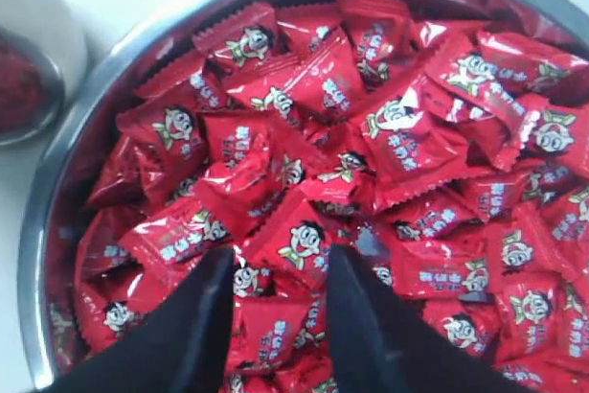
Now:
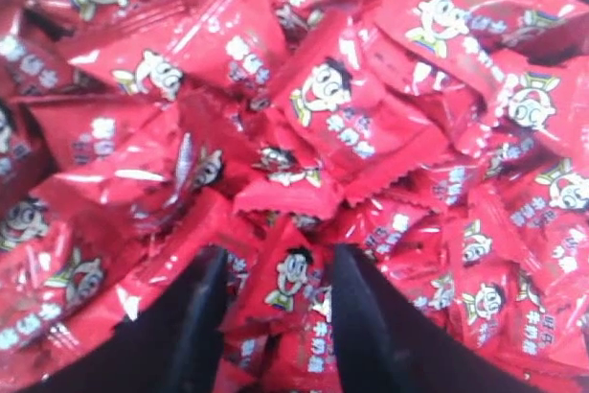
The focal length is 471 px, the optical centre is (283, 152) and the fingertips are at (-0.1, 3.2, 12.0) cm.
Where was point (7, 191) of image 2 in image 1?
[184, 165]
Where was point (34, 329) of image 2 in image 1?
[185, 249]
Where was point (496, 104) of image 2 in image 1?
[520, 131]
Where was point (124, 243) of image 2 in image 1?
[240, 219]
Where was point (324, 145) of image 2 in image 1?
[382, 155]
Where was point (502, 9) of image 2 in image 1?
[522, 63]
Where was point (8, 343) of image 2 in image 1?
[170, 256]
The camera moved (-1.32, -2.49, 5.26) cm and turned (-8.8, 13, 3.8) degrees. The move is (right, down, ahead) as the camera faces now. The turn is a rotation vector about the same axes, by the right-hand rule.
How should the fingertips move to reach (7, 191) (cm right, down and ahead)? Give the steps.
Match in image 1: (184, 165)
Lens distortion: small
Without the rotation = (184, 165) rotated by (8.8, -13, -3.8) degrees = (62, 101)
Disparity in y = 101 - 191 = -90 px
Pixels from centre = 101 - 152 = -51 px
Depth = (focal length × move down - pixels from centre × move ahead) / disparity = (471 × (-2.49) - (-51) × 5.26) / (-90) = (-1172.79 - (-268.26)) / (-90) = -904.53 / (-90) = 10.1 cm
Right of the camera = (x - centre x) × depth / focal length = (7 - 283) × 10.1 / 471 = -5.9 cm
Down from the camera = (y - centre y) × depth / focal length = (191 - 152) × 10.1 / 471 = 0.8 cm
From the fingertips = (right, down, depth) - fingertips = (-5.9, 0.8, 10.1) - (-0.1, 3.2, 12.0) = (-5.8, -2.4, -1.9) cm
Between the fingers? no
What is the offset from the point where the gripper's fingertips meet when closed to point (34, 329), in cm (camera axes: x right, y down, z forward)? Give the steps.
Match in image 1: (185, 249)
Lens distortion: small
Without the rotation = (185, 249) rotated by (8.8, -13, -3.8) degrees = (74, 190)
Disparity in y = 190 - 329 = -139 px
Pixels from centre = 190 - 152 = 38 px
Depth = (focal length × move down - pixels from centre × move ahead) / disparity = (471 × (-2.49) - 38 × 5.26) / (-139) = (-1172.79 - 199.88) / (-139) = -1372.67 / (-139) = 9.9 cm
Right of the camera = (x - centre x) × depth / focal length = (34 - 283) × 9.9 / 471 = -5.2 cm
Down from the camera = (y - centre y) × depth / focal length = (329 - 152) × 9.9 / 471 = 3.7 cm
From the fingertips = (right, down, depth) - fingertips = (-5.2, 3.7, 9.9) - (-0.1, 3.2, 12.0) = (-5.1, 0.5, -2.1) cm
Between the fingers? no
